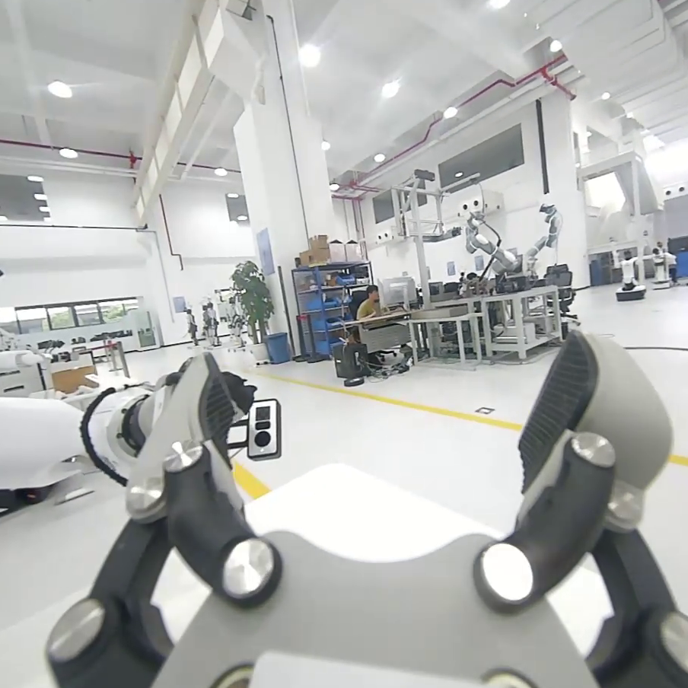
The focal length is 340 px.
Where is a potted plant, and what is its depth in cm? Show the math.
Pixel: (251, 290)
Endpoints: (242, 263), (266, 333)
Size in pixels = √((266 - 242)² + (333 - 263)²) = 74 px
Actual size ≈ 120.4 cm
Depth = focal length × actual size / size in pixels = 340 × 120.4 / 74 = 553.2 cm
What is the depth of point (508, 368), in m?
3.646
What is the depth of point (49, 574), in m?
1.527
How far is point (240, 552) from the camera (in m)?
0.058
